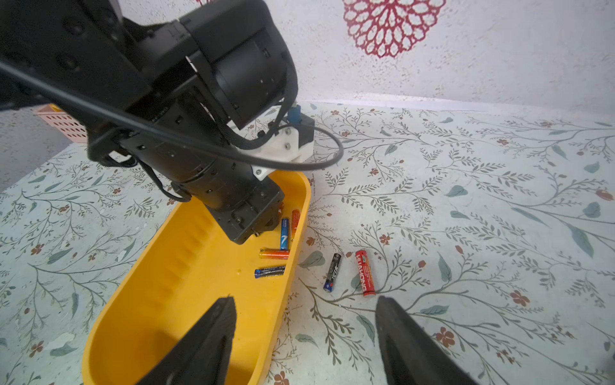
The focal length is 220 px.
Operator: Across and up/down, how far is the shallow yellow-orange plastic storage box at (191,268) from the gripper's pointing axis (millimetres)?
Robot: Left 151 mm; down 125 mm
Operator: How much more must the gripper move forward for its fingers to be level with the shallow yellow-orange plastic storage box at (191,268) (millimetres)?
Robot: 145 mm
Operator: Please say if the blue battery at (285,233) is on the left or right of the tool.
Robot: Left
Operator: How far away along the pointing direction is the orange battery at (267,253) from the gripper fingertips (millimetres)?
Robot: 150 mm
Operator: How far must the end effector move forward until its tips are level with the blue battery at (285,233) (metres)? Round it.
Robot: 0.17 m
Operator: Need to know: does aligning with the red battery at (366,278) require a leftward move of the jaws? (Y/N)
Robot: N
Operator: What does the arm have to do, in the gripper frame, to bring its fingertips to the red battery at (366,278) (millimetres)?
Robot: Right 67 mm; down 103 mm; forward 111 mm
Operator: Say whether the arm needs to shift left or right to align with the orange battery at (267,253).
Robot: Left
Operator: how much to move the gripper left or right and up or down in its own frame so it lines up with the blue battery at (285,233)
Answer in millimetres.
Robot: Left 28 mm; down 90 mm
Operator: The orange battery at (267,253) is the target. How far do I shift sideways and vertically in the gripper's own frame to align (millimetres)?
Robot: Left 49 mm; down 104 mm
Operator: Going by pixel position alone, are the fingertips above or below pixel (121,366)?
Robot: Above
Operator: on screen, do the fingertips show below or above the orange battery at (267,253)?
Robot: Below
